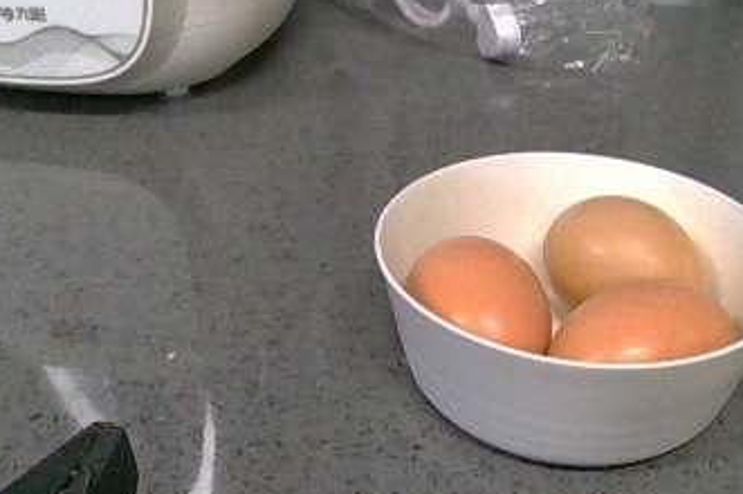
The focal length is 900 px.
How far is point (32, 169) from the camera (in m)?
0.40
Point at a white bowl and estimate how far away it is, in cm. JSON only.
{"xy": [533, 407], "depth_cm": 22.6}
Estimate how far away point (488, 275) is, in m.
0.25
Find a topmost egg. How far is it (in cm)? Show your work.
Pixel: (602, 241)
Opposite edges: (543, 256), (690, 235)
Apparent size = √((690 − 543)² + (256 − 235)²) = 148 px
Actual size ≈ 4.6 cm
Distance = focal length × actual size ÷ apparent size = 900 × 4.6 ÷ 148 = 28.0 cm
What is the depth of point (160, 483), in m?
0.24
